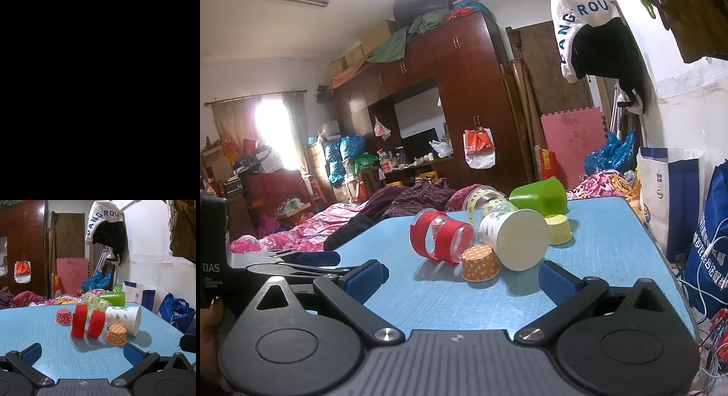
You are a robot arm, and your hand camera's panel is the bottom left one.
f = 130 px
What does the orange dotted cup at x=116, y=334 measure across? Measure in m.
About 0.044 m, judging by the image.
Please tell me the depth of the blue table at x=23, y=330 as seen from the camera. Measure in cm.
Its depth is about 29.8 cm.
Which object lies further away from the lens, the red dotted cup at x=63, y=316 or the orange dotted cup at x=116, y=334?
I think the red dotted cup.
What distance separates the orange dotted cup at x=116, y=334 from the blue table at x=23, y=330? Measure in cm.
Around 22.6 cm, point to point.
